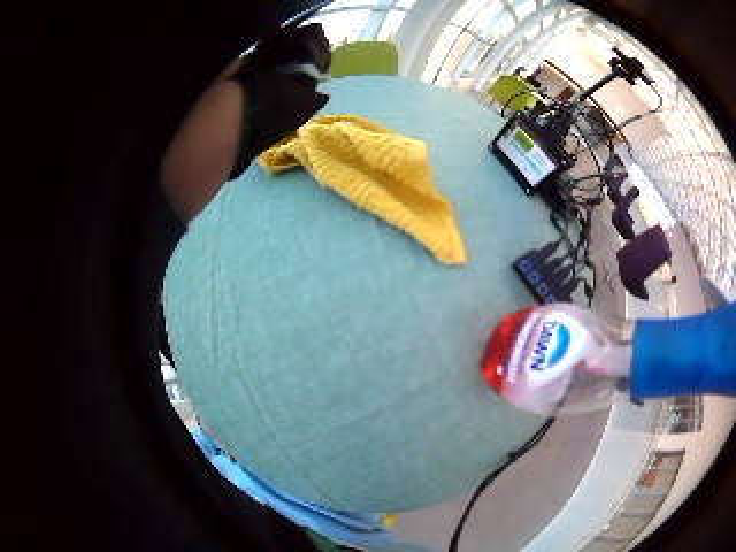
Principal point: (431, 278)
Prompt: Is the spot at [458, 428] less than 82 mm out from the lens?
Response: no

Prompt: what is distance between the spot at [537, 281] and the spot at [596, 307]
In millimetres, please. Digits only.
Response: 183

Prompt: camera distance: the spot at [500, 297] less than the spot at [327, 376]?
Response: no

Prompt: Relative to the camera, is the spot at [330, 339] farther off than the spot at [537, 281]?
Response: no

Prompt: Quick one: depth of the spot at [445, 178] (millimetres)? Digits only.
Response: 232

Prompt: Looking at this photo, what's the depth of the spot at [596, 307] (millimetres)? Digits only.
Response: 254

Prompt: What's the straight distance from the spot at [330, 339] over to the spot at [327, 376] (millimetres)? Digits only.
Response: 35

